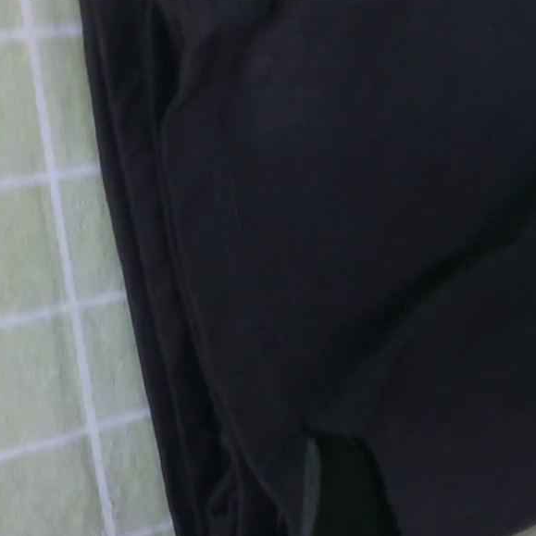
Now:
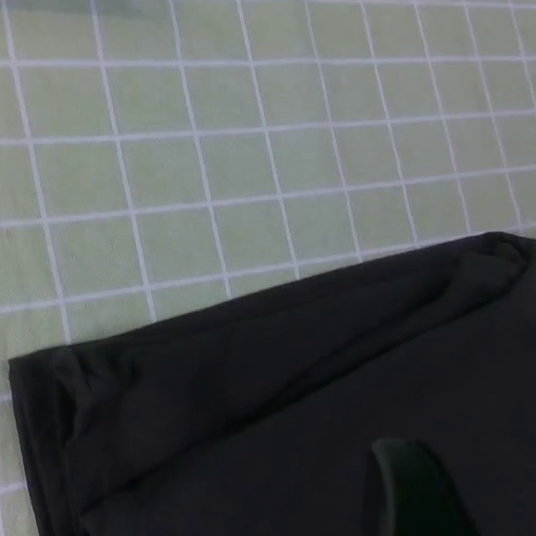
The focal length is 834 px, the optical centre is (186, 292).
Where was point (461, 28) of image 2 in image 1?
out of view
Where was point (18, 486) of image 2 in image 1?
[87, 171]
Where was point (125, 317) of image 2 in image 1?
out of view
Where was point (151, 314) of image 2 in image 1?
out of view
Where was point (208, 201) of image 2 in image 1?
out of view
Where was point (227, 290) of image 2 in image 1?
out of view
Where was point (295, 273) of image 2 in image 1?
out of view
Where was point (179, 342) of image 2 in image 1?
out of view
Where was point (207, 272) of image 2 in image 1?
out of view
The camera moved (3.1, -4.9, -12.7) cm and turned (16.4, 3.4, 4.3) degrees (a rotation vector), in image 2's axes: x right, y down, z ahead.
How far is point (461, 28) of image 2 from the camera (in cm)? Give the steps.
Same point in image 1: out of view, so can't triangulate
Depth by eye ~ 57.0 cm
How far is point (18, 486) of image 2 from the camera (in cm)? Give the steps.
Same point in image 1: (87, 171)
Lens distortion: small
Without the rotation = (87, 171) rotated by (-16.4, -3.4, -4.3) degrees = (36, 421)
Parallax in y = 421 - 486 = -65 px
Pixels from centre = 421 - 292 = 129 px
Depth = (focal length * move down - pixels from centre * move ahead) / parallax = (834 * (-4.9) - 129 * (-12.7)) / (-65) = (-4086.6 - (-1638.3)) / (-65) = -2448.3 / (-65) = 37.7 cm
